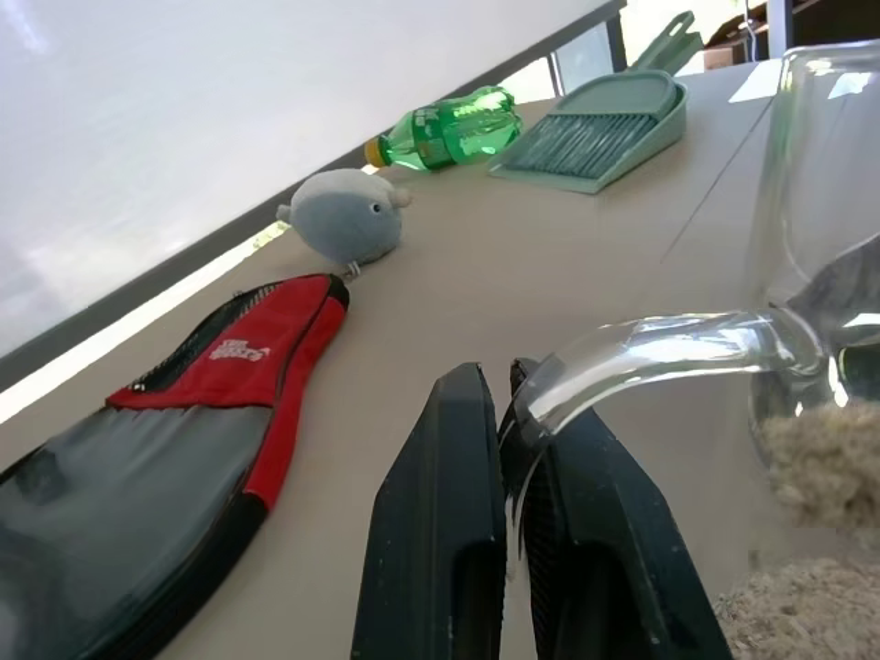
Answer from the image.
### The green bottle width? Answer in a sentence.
From the image, the width of the green bottle is estimated at 2.4 inches.

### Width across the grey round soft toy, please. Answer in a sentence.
The physical width of the grey round soft toy comes out to 3.3 inches.

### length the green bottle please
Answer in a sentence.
A ruler laid along the green bottle would read about 6.5 inches.

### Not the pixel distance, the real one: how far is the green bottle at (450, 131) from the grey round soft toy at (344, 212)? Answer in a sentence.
From the green bottle at (450, 131) to the grey round soft toy at (344, 212) it is 7.7 inches.

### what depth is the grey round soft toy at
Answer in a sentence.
The grey round soft toy sits 15.6 inches from the camera.

